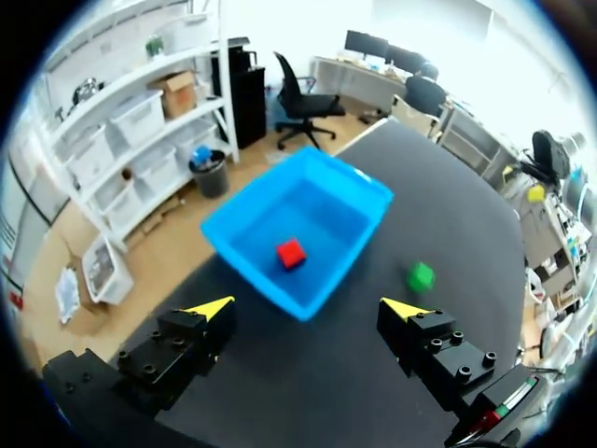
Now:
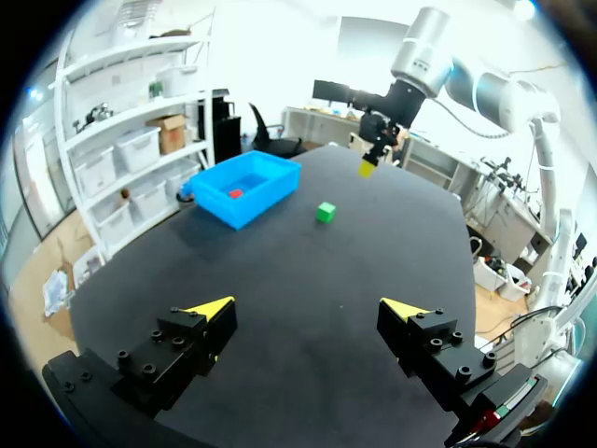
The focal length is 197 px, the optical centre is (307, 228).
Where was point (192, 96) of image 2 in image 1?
[202, 48]
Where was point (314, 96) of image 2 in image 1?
[347, 47]
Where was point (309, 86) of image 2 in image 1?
[341, 36]
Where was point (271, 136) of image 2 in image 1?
[302, 90]
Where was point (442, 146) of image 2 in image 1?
[485, 124]
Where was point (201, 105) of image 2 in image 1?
[214, 57]
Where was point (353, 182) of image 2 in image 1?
[434, 199]
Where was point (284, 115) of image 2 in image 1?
[312, 65]
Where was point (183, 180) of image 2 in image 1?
[196, 145]
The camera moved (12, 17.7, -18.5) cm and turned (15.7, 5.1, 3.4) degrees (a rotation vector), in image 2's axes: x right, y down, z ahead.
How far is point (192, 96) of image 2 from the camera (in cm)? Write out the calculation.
Same point in image 1: (202, 48)
Lens distortion: too large to triangulate
Depth ≈ 100.0 cm
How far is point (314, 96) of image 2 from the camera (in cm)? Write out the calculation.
Same point in image 1: (347, 47)
Lens distortion: too large to triangulate
Depth ≈ 278.8 cm
